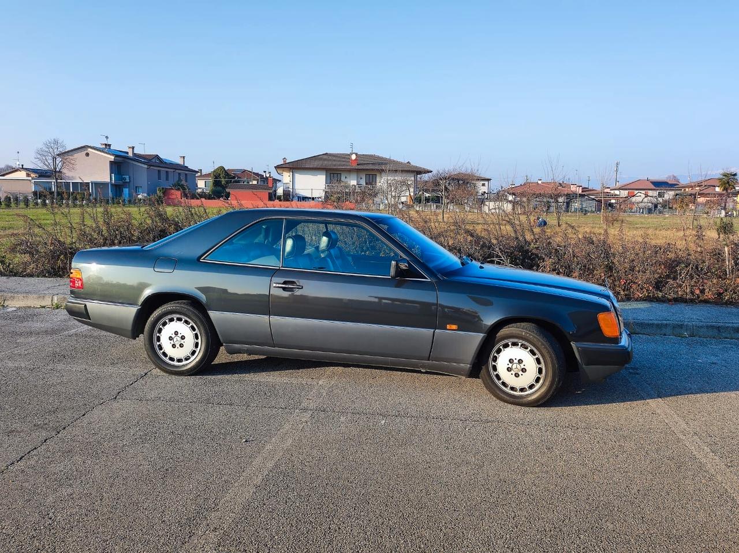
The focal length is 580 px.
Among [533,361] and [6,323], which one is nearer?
[533,361]

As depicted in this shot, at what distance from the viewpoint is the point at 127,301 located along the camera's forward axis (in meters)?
5.32

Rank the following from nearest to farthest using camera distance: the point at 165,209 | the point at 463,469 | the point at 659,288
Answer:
1. the point at 463,469
2. the point at 659,288
3. the point at 165,209

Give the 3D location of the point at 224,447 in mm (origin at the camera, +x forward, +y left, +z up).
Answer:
(3863, 965, -1137)

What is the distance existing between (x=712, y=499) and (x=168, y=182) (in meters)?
74.4

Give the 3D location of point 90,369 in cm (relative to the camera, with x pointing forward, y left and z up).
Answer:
(549, 263, -88)

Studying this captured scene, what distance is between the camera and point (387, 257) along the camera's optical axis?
16.3 ft

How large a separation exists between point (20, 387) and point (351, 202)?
10298 mm

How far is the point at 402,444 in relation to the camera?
13.0ft

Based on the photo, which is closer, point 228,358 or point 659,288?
point 228,358

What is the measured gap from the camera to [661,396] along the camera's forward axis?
5102 mm

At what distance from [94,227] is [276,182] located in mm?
57337

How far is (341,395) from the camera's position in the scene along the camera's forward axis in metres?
4.89

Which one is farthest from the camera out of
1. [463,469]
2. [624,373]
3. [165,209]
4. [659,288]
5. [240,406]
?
[165,209]

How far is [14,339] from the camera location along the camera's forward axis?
6578 mm

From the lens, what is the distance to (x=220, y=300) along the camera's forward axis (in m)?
5.11

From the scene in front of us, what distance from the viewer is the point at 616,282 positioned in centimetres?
935

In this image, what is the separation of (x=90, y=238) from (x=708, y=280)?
430 inches

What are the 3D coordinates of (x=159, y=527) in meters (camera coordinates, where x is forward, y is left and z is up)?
(2.94, 1.06, -1.27)

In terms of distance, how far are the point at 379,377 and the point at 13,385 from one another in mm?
3171

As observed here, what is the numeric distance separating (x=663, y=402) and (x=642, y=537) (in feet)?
7.60

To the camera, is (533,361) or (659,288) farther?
(659,288)

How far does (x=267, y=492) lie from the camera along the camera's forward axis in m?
3.31
